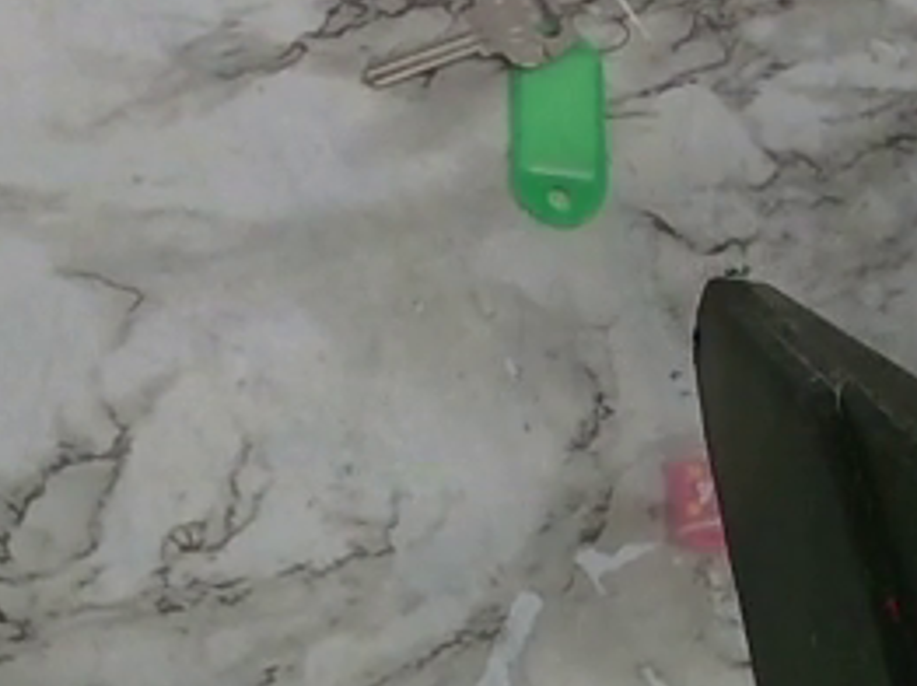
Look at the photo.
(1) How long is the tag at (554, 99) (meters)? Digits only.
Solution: 0.039
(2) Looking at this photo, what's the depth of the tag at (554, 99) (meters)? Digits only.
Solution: 0.313
